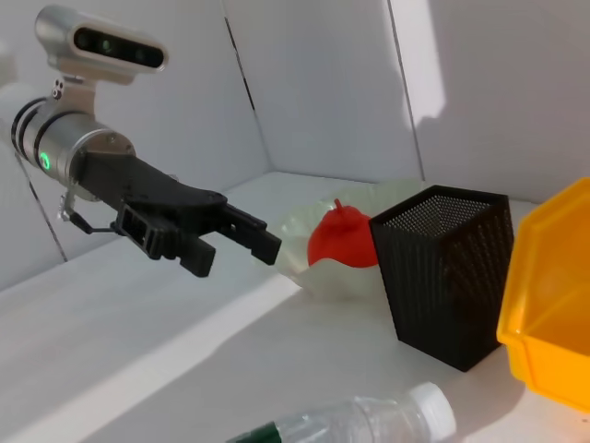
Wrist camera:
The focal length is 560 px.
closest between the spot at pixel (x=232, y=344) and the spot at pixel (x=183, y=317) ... The spot at pixel (x=232, y=344).
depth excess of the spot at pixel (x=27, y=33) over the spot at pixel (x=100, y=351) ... 235 mm.
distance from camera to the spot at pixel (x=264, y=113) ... 1027 mm.
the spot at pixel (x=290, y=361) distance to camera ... 468 mm.
